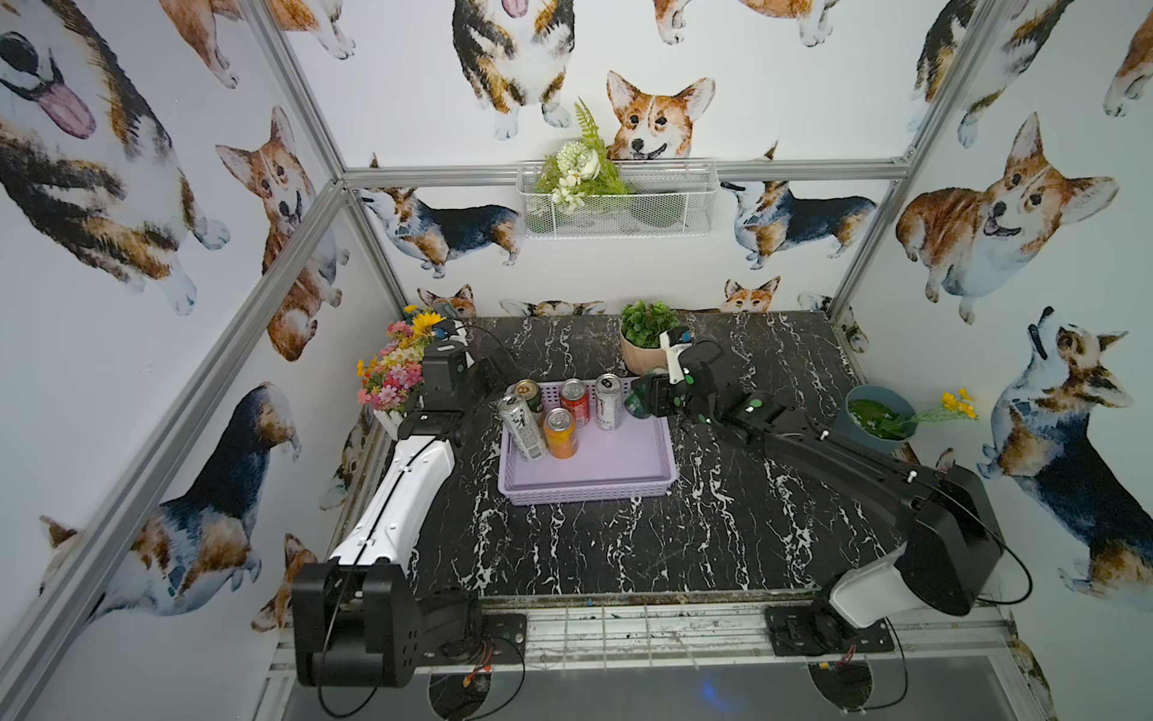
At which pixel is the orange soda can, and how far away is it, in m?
(560, 430), 0.895 m
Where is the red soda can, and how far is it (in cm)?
(574, 396), 94.3 cm
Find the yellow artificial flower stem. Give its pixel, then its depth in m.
(953, 405), 0.825 m
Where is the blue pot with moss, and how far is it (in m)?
(904, 413), 0.915 m
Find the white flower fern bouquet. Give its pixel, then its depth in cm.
(582, 168), 78.9 cm
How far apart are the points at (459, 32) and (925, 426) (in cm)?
111.1
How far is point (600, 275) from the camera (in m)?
1.219
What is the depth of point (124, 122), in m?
0.519
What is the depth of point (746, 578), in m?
0.816
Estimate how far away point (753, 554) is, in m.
0.845
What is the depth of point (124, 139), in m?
0.518
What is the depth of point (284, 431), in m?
0.774
